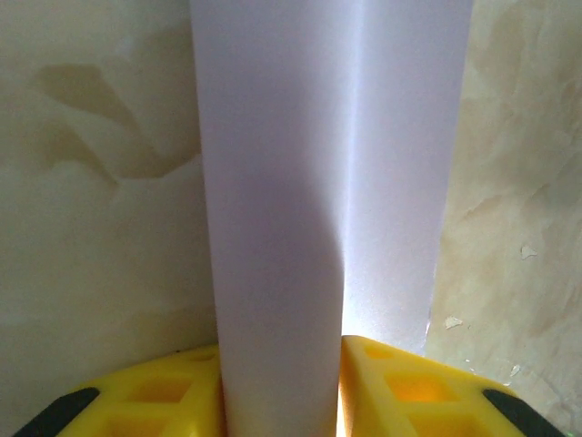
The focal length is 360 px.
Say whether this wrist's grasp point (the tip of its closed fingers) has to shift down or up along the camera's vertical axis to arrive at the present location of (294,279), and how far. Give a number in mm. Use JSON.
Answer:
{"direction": "up", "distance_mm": 24}

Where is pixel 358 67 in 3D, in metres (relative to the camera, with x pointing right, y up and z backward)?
(0.018, 0.038, -0.088)

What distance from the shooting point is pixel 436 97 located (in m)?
0.104

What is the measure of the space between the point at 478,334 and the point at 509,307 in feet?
0.075

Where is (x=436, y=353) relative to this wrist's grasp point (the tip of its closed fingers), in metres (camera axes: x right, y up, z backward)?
(0.059, -0.018, -0.047)

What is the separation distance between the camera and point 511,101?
0.401ft

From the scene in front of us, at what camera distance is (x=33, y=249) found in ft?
0.203

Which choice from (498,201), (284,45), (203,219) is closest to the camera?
(284,45)

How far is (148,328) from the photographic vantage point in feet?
0.251

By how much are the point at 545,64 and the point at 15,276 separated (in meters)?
0.168

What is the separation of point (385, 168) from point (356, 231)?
1.9 centimetres

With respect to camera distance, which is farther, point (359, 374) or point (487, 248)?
point (487, 248)

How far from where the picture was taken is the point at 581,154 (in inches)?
6.30

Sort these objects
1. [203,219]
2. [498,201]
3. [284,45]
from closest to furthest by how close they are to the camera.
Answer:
1. [284,45]
2. [203,219]
3. [498,201]

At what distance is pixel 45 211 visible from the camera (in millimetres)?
61

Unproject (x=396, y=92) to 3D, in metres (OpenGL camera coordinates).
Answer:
(0.030, 0.035, -0.096)

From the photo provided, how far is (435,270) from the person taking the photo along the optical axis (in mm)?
125

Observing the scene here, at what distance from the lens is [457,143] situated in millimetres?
113

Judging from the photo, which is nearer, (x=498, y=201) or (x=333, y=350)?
(x=333, y=350)

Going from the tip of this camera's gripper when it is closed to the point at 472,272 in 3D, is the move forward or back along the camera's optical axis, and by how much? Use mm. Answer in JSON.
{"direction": "forward", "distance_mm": 45}

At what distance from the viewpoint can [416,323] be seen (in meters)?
0.128

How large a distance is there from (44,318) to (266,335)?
42 mm

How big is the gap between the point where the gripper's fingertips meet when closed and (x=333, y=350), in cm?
2.4

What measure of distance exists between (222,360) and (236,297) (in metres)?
0.016

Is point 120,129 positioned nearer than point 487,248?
Yes

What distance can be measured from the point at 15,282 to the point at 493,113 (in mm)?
138

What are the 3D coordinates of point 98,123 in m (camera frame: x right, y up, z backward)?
(-0.033, 0.017, -0.062)
